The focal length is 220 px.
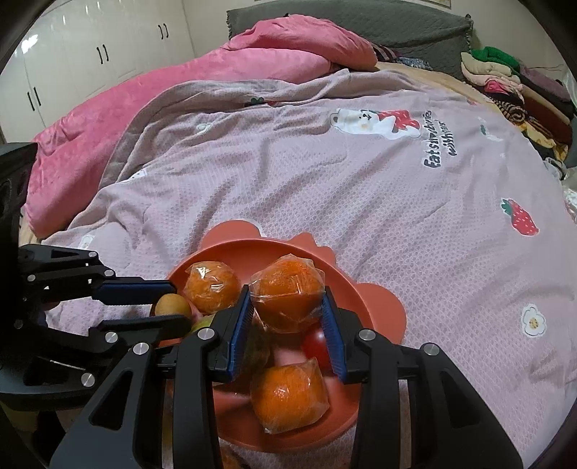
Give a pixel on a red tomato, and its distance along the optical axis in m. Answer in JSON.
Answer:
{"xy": [315, 342], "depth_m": 0.109}

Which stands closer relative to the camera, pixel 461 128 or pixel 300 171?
pixel 300 171

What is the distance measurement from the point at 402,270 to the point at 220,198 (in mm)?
173

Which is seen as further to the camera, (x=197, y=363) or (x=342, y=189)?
(x=342, y=189)

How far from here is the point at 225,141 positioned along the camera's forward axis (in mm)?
289

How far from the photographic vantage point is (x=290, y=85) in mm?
405

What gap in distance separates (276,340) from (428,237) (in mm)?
142

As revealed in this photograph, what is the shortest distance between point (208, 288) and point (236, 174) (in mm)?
137

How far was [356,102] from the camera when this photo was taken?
0.359 m

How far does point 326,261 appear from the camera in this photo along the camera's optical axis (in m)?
0.144

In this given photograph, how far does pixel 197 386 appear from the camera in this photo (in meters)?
0.052

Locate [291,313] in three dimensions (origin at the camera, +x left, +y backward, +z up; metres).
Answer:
(-0.003, -0.102, -0.036)

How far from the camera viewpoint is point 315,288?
0.345ft

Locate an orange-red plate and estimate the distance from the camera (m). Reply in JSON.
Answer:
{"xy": [375, 307], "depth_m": 0.120}

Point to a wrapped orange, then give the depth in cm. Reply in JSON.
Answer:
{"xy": [286, 294], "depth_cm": 10.2}

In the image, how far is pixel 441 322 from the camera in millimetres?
114

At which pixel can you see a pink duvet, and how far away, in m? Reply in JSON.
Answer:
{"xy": [144, 101], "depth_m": 0.288}

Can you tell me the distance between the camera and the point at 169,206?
0.204 meters

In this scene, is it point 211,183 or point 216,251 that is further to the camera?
point 211,183

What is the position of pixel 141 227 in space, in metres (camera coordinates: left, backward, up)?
(0.163, -0.211, 0.012)

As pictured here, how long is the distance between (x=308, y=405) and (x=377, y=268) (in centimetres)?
10.4
